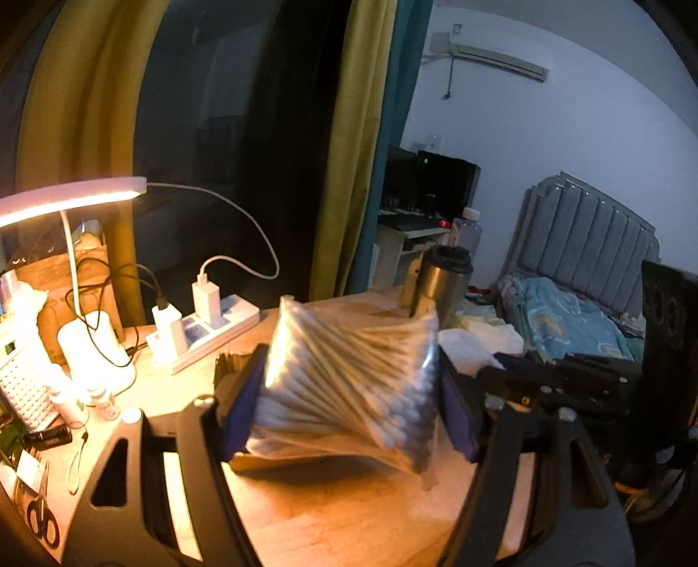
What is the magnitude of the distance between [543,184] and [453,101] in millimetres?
934

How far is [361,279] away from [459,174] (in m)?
1.050

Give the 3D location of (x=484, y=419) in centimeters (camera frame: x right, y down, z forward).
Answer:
(4.3, 4.3, 6.7)

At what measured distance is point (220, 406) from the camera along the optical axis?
7.1cm

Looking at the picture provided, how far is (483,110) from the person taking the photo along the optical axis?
1.532 metres

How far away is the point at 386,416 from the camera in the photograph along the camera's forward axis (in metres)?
0.084

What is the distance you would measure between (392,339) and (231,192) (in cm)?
80.9

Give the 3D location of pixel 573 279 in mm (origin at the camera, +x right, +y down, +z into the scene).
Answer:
(1788, -22, 1552)

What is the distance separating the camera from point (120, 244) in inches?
12.88

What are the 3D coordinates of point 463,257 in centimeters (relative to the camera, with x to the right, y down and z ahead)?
(18.3, -3.8, 39.3)

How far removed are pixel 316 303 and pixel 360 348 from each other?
429 mm

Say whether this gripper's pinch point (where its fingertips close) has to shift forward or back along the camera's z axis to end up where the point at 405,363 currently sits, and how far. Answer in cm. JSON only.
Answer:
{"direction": "back", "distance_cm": 3.6}

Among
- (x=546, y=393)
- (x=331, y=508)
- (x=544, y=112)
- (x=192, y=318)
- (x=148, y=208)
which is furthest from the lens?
(x=544, y=112)

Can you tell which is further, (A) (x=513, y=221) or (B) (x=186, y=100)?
(A) (x=513, y=221)

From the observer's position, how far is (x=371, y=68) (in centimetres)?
69.2

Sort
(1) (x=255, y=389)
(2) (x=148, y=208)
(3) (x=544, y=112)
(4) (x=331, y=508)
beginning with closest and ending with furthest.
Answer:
(1) (x=255, y=389) → (4) (x=331, y=508) → (2) (x=148, y=208) → (3) (x=544, y=112)

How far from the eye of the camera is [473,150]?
167.7 cm

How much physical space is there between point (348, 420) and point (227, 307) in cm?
38.4

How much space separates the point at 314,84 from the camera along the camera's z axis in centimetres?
83.2

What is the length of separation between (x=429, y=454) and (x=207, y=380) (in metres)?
0.315

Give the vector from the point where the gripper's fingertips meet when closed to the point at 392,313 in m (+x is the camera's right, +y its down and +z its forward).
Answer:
(0.093, 0.029, 0.400)

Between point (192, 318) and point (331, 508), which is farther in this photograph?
point (192, 318)

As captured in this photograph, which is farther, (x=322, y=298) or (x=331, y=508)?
(x=322, y=298)

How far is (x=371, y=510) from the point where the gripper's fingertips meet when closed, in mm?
203

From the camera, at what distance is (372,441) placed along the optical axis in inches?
3.32

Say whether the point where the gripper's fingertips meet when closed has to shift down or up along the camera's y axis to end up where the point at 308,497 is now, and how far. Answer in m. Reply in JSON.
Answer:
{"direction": "down", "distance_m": 0.177}

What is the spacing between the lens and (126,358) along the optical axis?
0.881 feet
